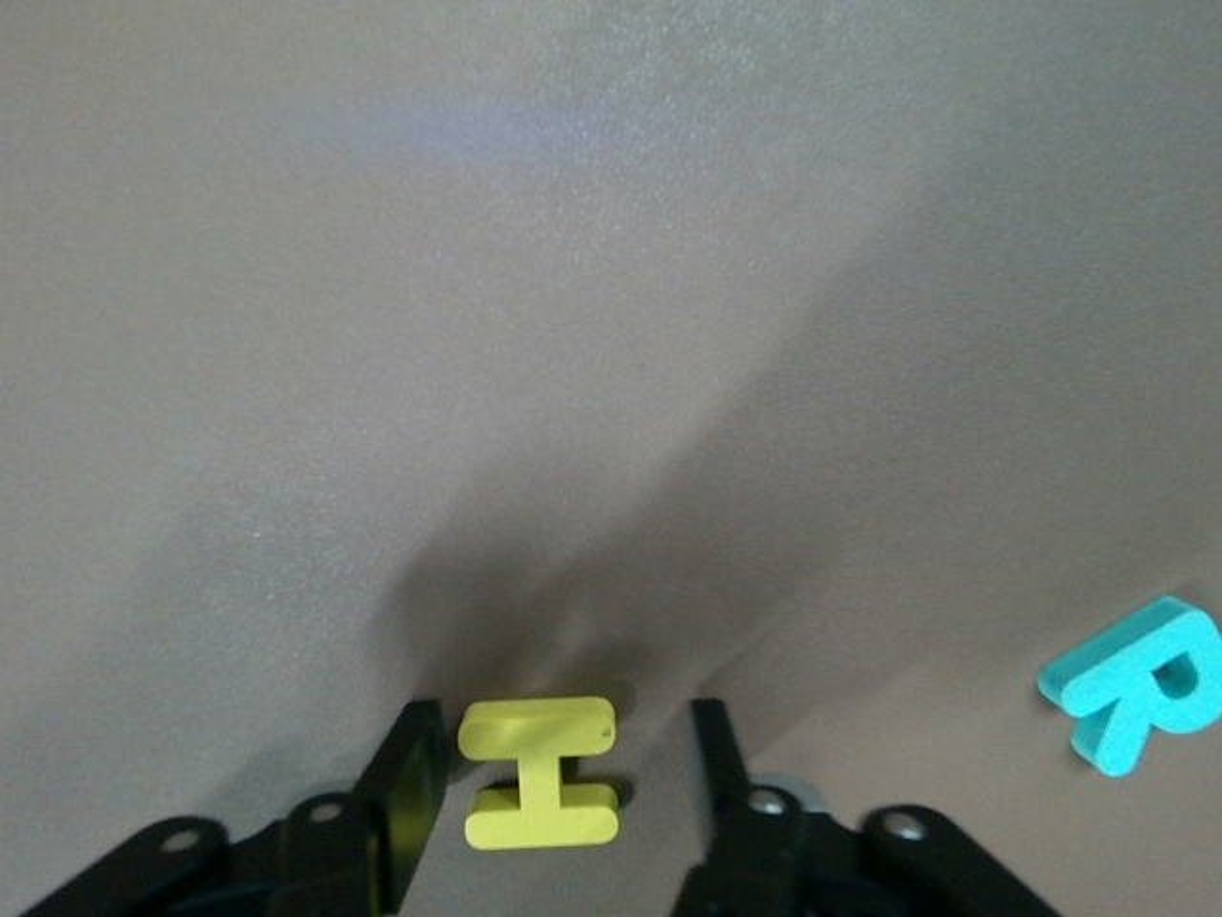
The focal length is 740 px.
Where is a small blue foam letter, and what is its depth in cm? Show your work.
Pixel: (1148, 673)
Edges: (1111, 628), (1173, 733)
Apparent size = √((1173 - 1111)² + (733 - 628)²) = 122 px
True size ≈ 2.4 cm
Distance from the camera = focal length · true size / apparent size = 740 · 2.4 / 122 = 14.6 cm
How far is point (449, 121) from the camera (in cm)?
13.4
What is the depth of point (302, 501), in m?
0.146
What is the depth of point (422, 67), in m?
0.132
